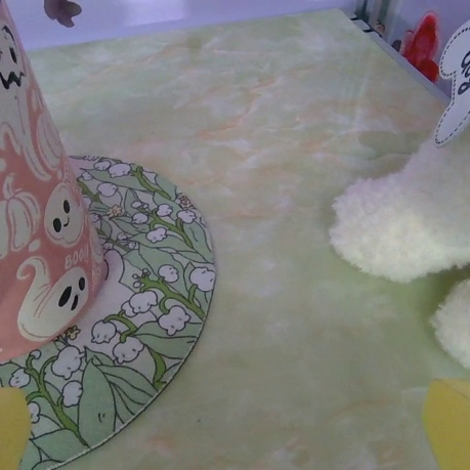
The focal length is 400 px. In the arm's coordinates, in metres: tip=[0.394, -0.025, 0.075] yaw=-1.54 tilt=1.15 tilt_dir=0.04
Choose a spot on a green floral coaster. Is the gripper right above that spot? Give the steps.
Green floral coaster: pixel (93, 379)
Where the gripper would land: (231, 467)
Offset right in the image: about -0.055 m
Offset up in the image: about 0.032 m
Image right, in the arm's axes = (cos(yaw), sin(yaw)) = (cos(-1.54), sin(-1.54)) = (0.031, -1.000)
Image up, in the arm's axes = (-sin(yaw), cos(yaw)) = (1.000, 0.031)
Move = offset right * image right + offset up * image up = -0.055 * (0.031, -1.000) + 0.032 * (1.000, 0.031) = (0.030, 0.056) m
Goal = tip + move = (0.394, -0.025) + (0.030, 0.056) = (0.424, 0.031) m
Length of the move = sqrt(0.030^2 + 0.056^2) = 0.064 m
Lined up (within 0.02 m)? 0.064 >= 0.02, so no
